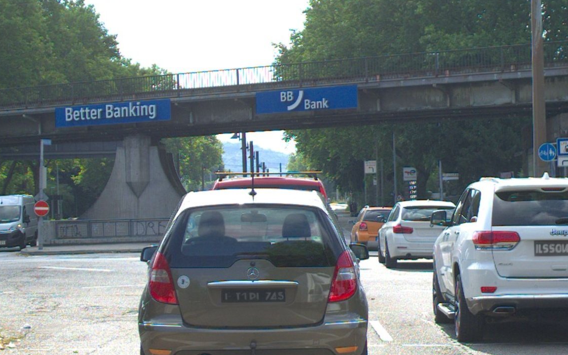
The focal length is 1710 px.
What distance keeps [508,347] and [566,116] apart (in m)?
50.2

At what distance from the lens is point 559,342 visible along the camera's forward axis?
55.6ft

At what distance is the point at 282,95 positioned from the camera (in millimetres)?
71351

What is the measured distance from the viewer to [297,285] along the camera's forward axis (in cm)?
1294

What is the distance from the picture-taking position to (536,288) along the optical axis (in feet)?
58.1

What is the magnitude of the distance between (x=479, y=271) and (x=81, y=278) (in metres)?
12.9

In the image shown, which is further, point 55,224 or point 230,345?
point 55,224

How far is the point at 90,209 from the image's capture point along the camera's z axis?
76.7 metres

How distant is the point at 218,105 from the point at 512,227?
5754 cm

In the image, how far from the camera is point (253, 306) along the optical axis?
1305 cm

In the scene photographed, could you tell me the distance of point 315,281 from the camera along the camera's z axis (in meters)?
13.1

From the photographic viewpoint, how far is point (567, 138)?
57.6m

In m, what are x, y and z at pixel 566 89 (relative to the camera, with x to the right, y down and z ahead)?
(10.76, -3.32, 65.07)

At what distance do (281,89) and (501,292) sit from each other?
53.7 m

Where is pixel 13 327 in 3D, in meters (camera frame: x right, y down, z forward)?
(-2.96, 1.64, 18.72)

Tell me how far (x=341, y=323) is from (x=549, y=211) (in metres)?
5.41

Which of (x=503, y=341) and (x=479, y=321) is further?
(x=479, y=321)

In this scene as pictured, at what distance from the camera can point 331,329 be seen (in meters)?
13.0

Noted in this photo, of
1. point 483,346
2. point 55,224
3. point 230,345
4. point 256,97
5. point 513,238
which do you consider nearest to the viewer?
point 230,345

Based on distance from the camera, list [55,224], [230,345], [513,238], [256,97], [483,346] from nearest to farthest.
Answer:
[230,345] < [483,346] < [513,238] < [55,224] < [256,97]

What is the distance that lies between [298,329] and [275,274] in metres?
0.46

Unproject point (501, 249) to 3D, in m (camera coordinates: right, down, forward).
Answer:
(2.28, 0.75, 17.87)

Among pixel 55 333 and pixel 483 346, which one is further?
pixel 55 333
